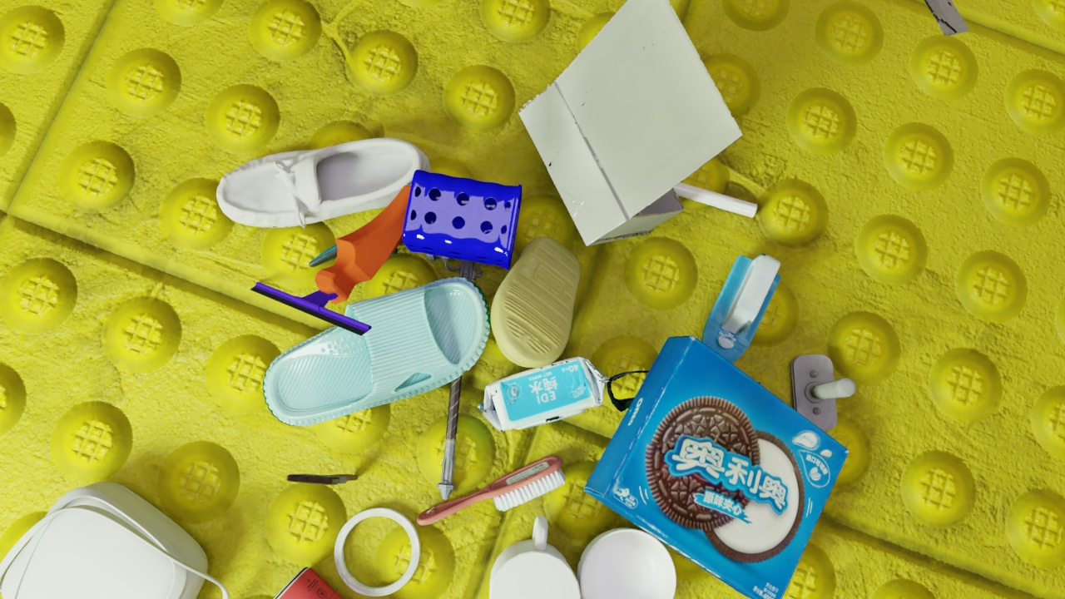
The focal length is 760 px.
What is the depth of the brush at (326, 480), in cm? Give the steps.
Edge pixels: (286, 479), (356, 479)
Physical size across the line of sight: about 7.2 cm
Apparent size = 356 - 286 = 70 px
Depth = focal length * physical size / apparent size = 760 * 7.2 / 70 = 78.2 cm
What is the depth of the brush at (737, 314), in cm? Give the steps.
Edge pixels: (766, 254), (718, 354)
Physical size across the line of sight: about 12.6 cm
Apparent size = sqrt((766 - 718)^2 + (354 - 254)^2) = 111 px
Depth = focal length * physical size / apparent size = 760 * 12.6 / 111 = 86.3 cm
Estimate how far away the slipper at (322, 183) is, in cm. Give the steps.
Edge pixels: (217, 202), (429, 168)
Physical size across the line of sight: about 24.9 cm
Apparent size = sqrt((429 - 217)^2 + (202 - 168)^2) = 215 px
Depth = focal length * physical size / apparent size = 760 * 24.9 / 215 = 88.0 cm
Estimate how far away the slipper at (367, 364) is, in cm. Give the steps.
Edge pixels: (263, 385), (489, 322)
Physical size across the line of sight: about 25.4 cm
Apparent size = sqrt((489 - 263)^2 + (385 - 322)^2) = 235 px
Depth = focal length * physical size / apparent size = 760 * 25.4 / 235 = 82.1 cm
